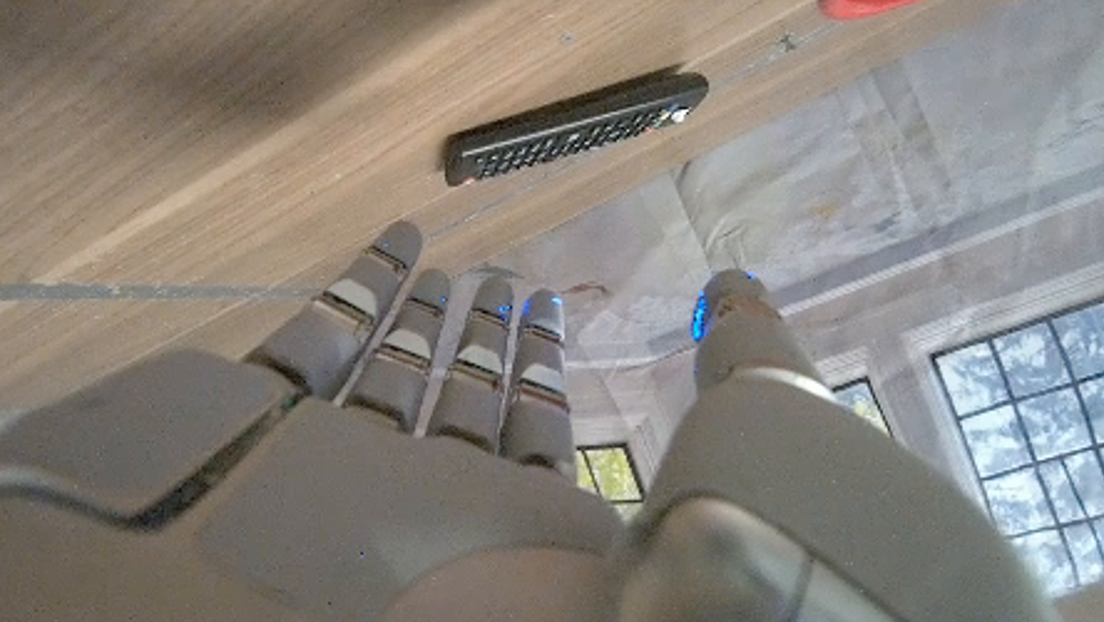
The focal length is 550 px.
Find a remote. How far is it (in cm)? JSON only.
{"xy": [593, 120], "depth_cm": 31.6}
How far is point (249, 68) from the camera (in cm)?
17.9
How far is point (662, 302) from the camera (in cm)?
68.0
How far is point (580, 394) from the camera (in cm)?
70.7
